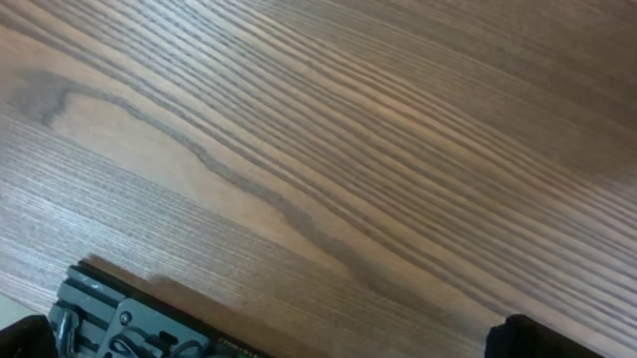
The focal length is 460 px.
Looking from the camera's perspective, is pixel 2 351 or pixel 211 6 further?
pixel 211 6

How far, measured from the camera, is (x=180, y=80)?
1.131 ft

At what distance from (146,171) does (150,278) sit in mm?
85

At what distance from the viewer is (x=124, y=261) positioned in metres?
0.355

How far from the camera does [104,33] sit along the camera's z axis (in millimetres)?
343

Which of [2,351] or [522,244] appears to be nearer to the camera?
[2,351]

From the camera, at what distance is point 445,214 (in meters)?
0.351

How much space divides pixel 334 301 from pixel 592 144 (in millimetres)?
219

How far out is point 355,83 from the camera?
13.57 inches

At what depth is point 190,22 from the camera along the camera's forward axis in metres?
0.342

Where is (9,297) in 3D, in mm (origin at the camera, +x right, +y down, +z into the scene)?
(-255, 98, 359)

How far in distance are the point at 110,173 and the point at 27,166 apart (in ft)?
0.227

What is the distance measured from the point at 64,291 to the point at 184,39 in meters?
0.212

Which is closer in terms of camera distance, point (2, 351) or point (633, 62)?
point (2, 351)

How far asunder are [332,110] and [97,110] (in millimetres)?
182

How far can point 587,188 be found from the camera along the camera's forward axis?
1.146 feet

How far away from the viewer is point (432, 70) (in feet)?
1.129

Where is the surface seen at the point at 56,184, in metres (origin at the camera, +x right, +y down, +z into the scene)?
(-0.209, 0.005, 0.351)

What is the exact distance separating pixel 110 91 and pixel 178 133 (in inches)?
2.47

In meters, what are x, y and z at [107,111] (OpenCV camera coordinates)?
(-0.164, -0.052, 0.347)

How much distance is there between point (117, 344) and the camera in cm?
33.4
